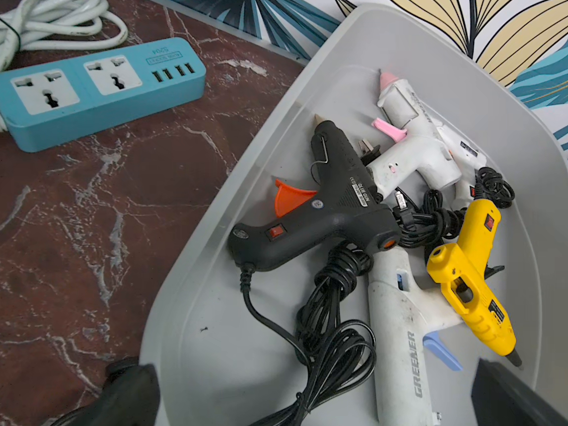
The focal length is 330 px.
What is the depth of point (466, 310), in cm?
29.9
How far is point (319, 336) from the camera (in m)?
0.260
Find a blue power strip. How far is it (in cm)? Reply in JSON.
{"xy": [66, 99], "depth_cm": 25.8}
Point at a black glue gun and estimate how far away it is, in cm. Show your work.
Location: (340, 211)
Endpoints: (231, 254), (370, 176)
Size in pixels = √((370 - 231)² + (254 - 176)²) = 159 px
Real size ≈ 14.2 cm
Depth = focal length · real size / size in pixels = 330 · 14.2 / 159 = 29.5 cm
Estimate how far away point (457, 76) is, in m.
0.436
